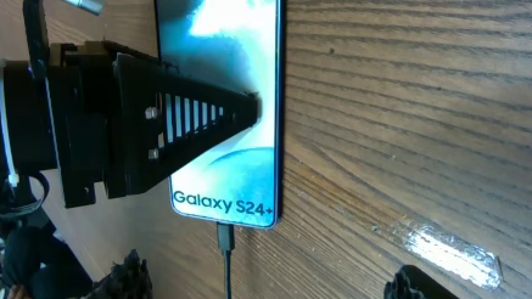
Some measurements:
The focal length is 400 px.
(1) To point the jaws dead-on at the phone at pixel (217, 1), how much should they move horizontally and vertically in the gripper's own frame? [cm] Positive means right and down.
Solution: (-3.7, -4.9)
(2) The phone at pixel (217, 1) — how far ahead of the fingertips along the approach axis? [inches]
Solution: 6.5
